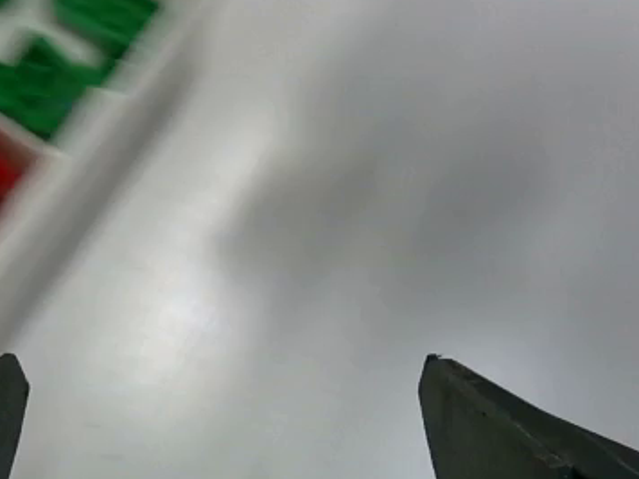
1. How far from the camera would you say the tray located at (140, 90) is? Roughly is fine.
around 27 centimeters
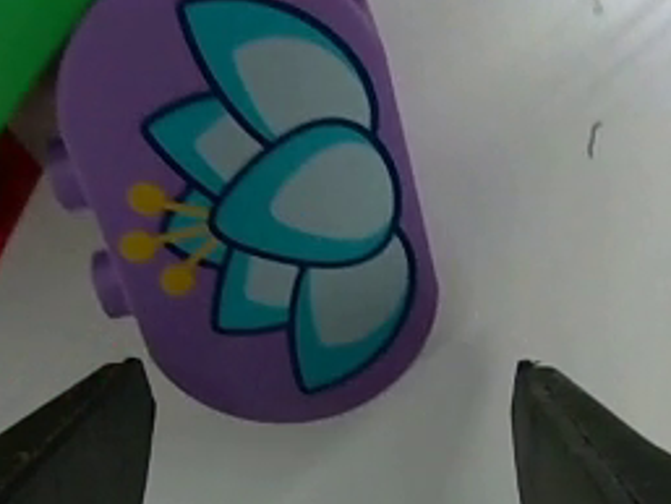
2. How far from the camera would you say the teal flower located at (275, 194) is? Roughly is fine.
around 12 centimeters
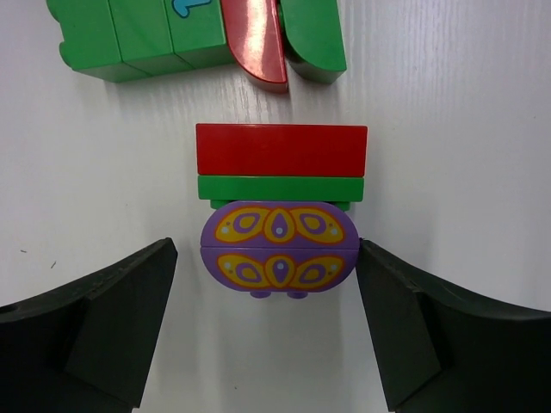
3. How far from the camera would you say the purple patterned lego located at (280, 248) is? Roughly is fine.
around 13 centimeters
